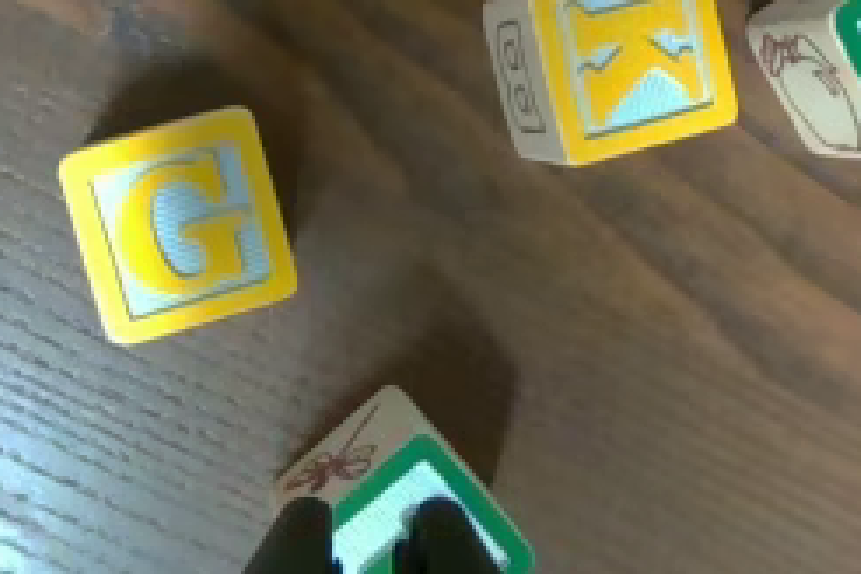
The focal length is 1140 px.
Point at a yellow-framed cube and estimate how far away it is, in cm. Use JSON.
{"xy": [169, 190], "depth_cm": 17.0}
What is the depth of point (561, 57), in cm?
17.8
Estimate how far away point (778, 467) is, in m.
0.22
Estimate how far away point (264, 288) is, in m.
0.17
